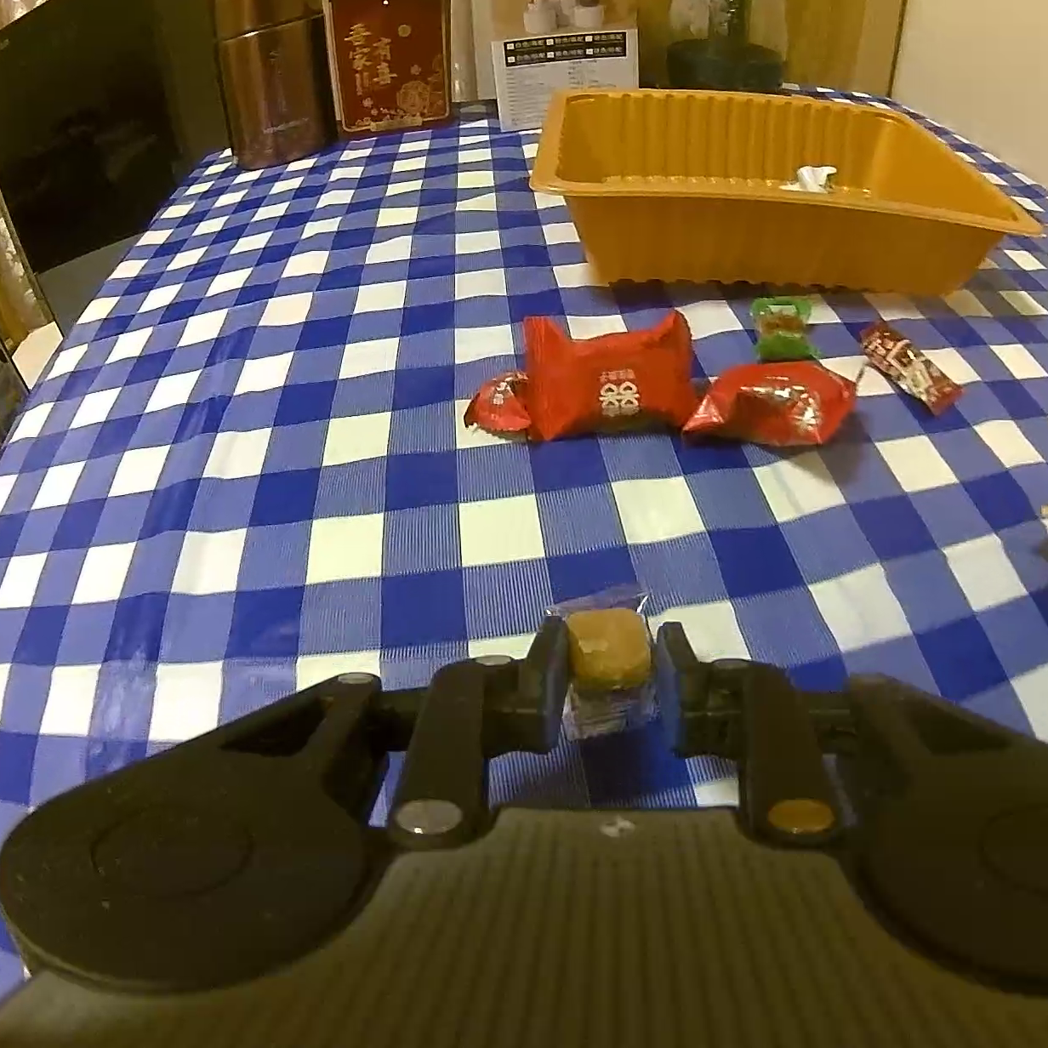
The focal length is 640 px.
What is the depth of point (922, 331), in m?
0.299
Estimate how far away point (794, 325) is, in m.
0.273
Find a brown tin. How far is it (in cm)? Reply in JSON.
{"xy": [270, 70], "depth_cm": 41.6}
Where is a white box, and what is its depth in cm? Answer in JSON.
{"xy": [565, 35], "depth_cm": 45.7}
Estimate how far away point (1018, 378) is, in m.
0.275
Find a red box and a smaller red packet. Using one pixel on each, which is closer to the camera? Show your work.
Red box: pixel (390, 48), depth ~ 45.1 cm
Smaller red packet: pixel (772, 401), depth ~ 22.2 cm
Depths: 22.2 < 45.1
Answer: smaller red packet
